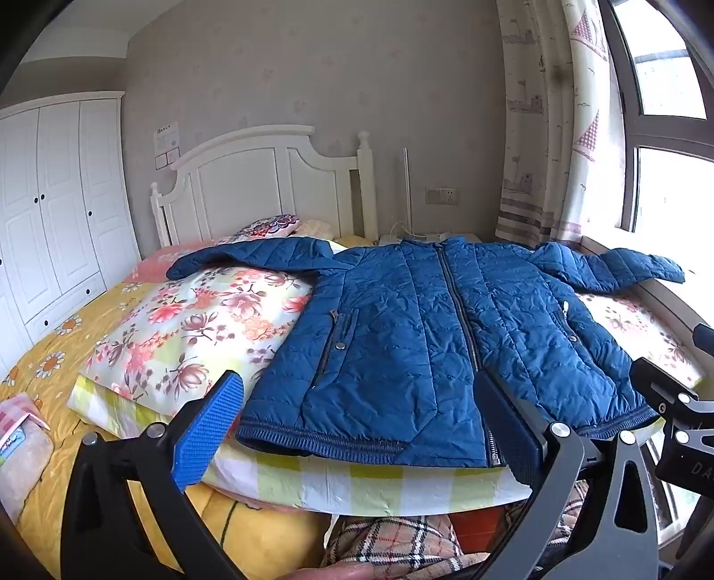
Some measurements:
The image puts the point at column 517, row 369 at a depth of 27.1 centimetres.
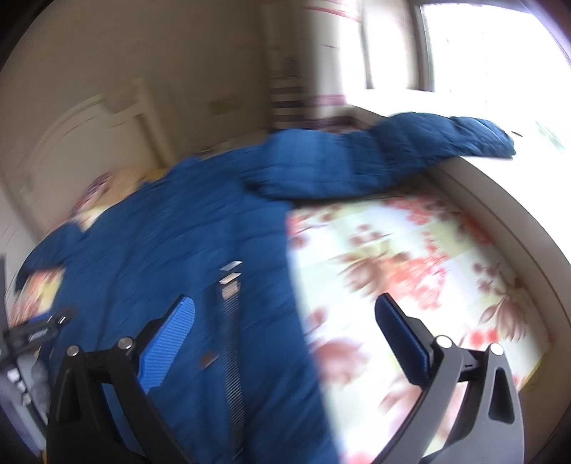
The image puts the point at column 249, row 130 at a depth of 110.0 centimetres.
